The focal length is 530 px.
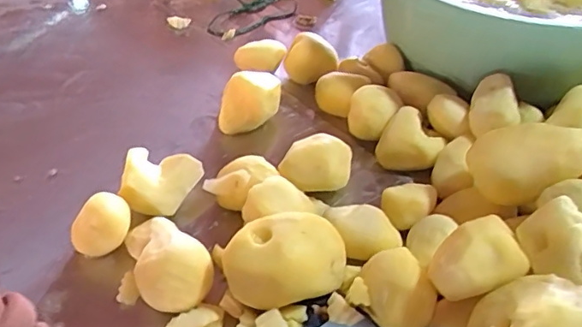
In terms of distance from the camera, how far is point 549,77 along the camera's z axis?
0.608 metres

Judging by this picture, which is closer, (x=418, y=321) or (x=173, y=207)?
(x=418, y=321)

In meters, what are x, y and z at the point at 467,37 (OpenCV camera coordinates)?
(0.201, -0.144, 0.597)

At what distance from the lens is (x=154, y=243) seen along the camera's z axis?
18.04 inches

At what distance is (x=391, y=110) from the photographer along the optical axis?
0.600 metres

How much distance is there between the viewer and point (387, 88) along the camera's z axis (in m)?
0.615

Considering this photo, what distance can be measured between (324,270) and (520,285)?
15.3 cm

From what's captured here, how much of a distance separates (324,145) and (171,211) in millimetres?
166

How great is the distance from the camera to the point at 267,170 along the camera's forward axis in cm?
53.0

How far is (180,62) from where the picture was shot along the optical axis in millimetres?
748

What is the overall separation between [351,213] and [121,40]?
482mm

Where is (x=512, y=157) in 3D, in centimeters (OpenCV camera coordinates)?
(19.3, -0.6, 45.4)

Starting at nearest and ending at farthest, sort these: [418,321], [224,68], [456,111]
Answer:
[418,321]
[456,111]
[224,68]

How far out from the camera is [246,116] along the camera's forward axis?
0.600 m

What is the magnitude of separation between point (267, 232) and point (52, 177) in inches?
10.49

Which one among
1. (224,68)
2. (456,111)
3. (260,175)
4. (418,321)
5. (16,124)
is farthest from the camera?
(224,68)

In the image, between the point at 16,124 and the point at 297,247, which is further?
the point at 16,124

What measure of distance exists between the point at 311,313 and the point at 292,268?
0.149ft

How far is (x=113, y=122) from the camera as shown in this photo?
2.097ft

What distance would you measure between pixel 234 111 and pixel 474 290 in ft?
1.101

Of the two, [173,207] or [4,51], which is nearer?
[173,207]

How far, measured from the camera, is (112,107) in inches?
26.05

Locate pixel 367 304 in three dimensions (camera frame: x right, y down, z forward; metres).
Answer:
(0.061, 0.113, 0.422)
